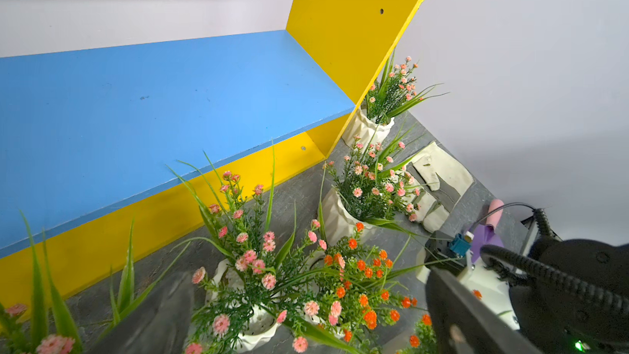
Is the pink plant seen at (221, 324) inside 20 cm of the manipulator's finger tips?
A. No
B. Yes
B

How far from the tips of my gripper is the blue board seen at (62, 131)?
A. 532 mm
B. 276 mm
B

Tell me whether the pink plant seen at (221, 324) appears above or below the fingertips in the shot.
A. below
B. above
A

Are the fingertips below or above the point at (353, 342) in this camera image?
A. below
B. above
B

